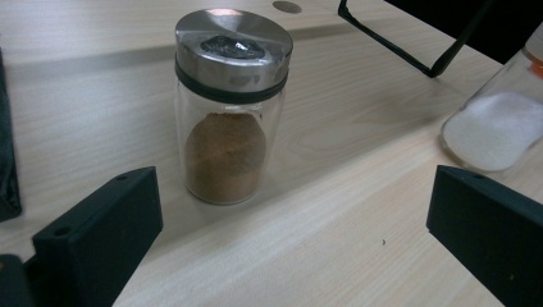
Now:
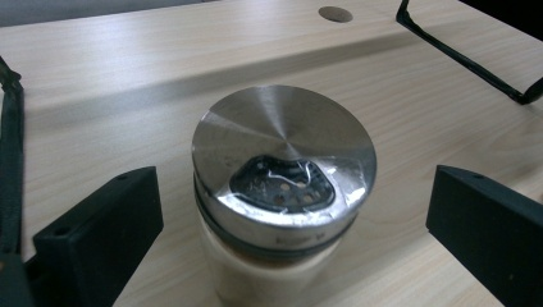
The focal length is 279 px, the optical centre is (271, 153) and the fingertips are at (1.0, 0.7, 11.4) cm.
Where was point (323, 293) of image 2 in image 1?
[274, 192]
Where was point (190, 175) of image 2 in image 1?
[166, 116]
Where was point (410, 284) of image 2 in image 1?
[340, 187]
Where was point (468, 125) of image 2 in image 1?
[390, 89]
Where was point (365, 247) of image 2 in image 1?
[307, 164]
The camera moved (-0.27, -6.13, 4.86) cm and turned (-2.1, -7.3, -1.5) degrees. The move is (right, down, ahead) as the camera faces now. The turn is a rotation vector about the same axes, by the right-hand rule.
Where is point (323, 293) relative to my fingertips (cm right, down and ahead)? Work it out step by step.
Match in image 1: (274, 192)
Lens distortion: small
Without the rotation = (274, 192) rotated by (2.1, 7.3, 1.5) degrees = (309, 182)
Shift in y = 182 − 293 = -111 px
Pixels from centre = 182 − 153 = 29 px
Depth = (focal length × move down − pixels from centre × move ahead) / shift = (279 × (-6.13) − 29 × 4.86) / (-111) = (-1710.27 − 140.94) / (-111) = -1851.21 / (-111) = 16.7 cm
Right of the camera = (x − centre x) × depth / focal length = (323 − 271) × 16.7 / 279 = 3.1 cm
Down from the camera = (y − centre y) × depth / focal length = (293 − 153) × 16.7 / 279 = 8.4 cm
From the fingertips = (right, down, depth) − fingertips = (3.1, 8.4, 16.7) − (1.0, 0.7, 11.4) = (2.1, 7.7, 5.3) cm
Between the fingers? no
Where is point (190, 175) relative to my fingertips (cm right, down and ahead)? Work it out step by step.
Match in image 1: (166, 116)
Lens distortion: small
Without the rotation = (166, 116) rotated by (2.1, 7.3, 1.5) degrees = (206, 105)
Shift in y = 105 − 175 = -70 px
Pixels from centre = 105 − 153 = -48 px
Depth = (focal length × move down − pixels from centre × move ahead) / shift = (279 × (-6.13) − (-48) × 4.86) / (-70) = (-1710.27 − (-233.28)) / (-70) = -1476.99 / (-70) = 21.1 cm
Right of the camera = (x − centre x) × depth / focal length = (190 − 271) × 21.1 / 279 = -6.1 cm
Down from the camera = (y − centre y) × depth / focal length = (175 − 153) × 21.1 / 279 = 1.7 cm
From the fingertips = (right, down, depth) − fingertips = (-6.1, 1.7, 21.1) − (1.0, 0.7, 11.4) = (-7.1, 1.0, 9.7) cm
Between the fingers? no
